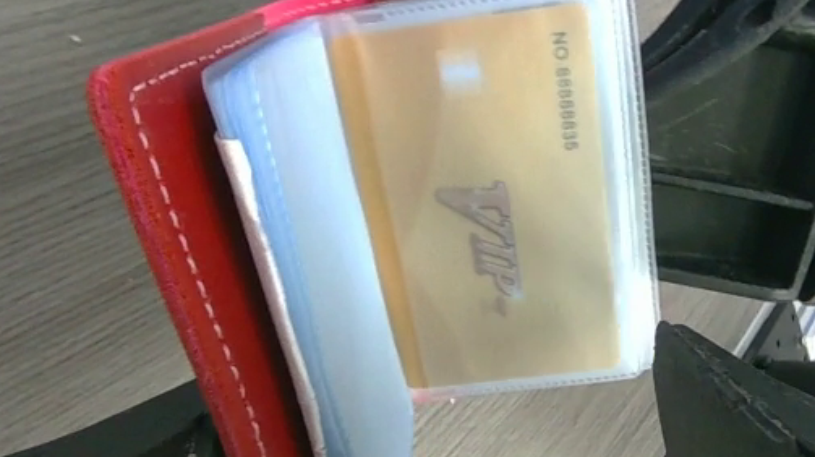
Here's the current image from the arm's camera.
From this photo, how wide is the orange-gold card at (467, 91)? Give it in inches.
1.7 inches
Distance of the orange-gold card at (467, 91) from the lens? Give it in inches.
4.6 inches
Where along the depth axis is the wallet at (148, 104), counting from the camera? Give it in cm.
7.1 centimeters
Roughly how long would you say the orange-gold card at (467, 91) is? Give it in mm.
67 millimeters
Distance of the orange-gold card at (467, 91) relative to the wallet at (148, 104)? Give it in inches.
2.2 inches
